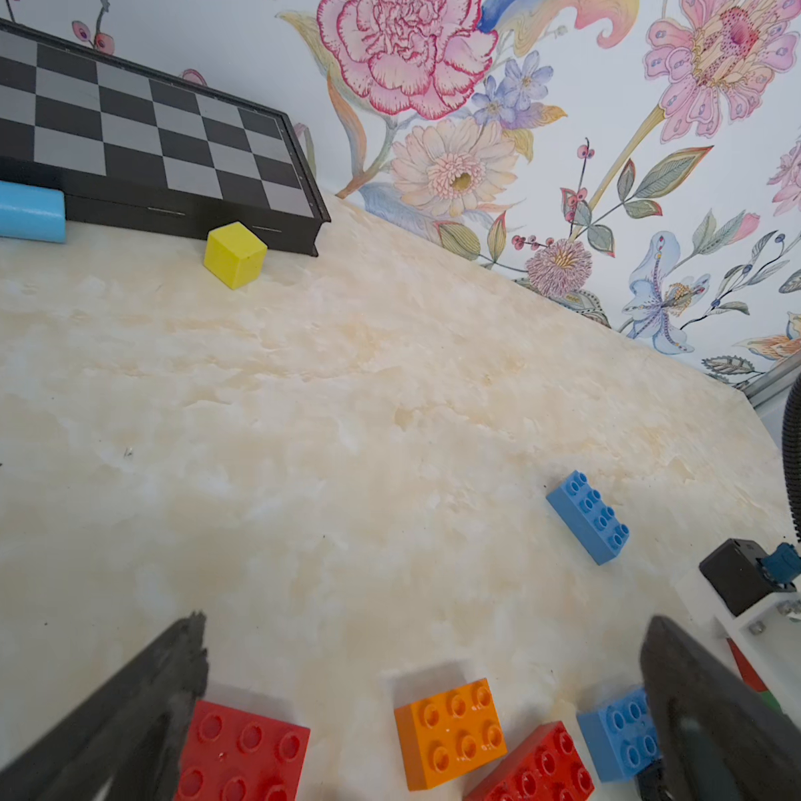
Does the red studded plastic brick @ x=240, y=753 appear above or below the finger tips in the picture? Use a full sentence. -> The red studded plastic brick @ x=240, y=753 appears below the finger tips in the picture.
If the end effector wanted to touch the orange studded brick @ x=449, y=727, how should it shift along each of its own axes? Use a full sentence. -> The gripper should go 1.2 cm to the right, 14.5 cm down and 6.2 cm forward.
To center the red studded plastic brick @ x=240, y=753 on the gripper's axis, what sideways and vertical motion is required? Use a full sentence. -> It's 7.2 cm to the left and 10.9 cm down in the gripper's frame.
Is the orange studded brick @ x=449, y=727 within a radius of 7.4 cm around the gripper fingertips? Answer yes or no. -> no
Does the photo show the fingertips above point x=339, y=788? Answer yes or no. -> Yes.
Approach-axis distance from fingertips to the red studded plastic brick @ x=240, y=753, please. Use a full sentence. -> In the gripper's forward direction, the gap from the tips to the red studded plastic brick @ x=240, y=753 measures 3.4 cm.
